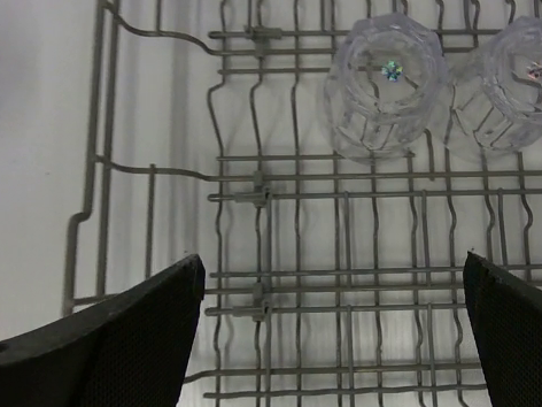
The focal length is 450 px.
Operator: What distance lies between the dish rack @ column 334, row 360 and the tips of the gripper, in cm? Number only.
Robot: 19.9
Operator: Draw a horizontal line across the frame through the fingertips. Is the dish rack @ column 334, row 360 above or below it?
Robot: below
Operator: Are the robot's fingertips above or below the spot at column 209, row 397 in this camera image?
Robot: above
